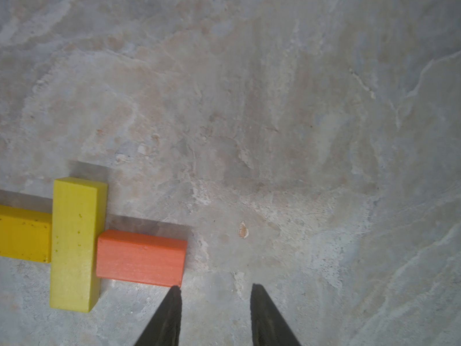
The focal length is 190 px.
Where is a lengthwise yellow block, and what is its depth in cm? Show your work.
Pixel: (79, 196)
Endpoints: (71, 310), (81, 179)
Size in the image = √((81 - 71)² + (310 - 179)²) = 131 px
Physical size ≈ 9.1 cm
Distance from the camera = focal length × physical size / size in the image = 190 × 9.1 / 131 = 13.2 cm
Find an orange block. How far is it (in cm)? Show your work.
Pixel: (141, 258)
Endpoints: (97, 252), (184, 264)
Size in the image = √((184 - 97)² + (264 - 252)²) = 88 px
Physical size ≈ 6.2 cm
Distance from the camera = focal length × physical size / size in the image = 190 × 6.2 / 88 = 13.4 cm
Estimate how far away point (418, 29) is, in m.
0.133
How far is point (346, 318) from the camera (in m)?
0.164
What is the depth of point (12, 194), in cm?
14.4
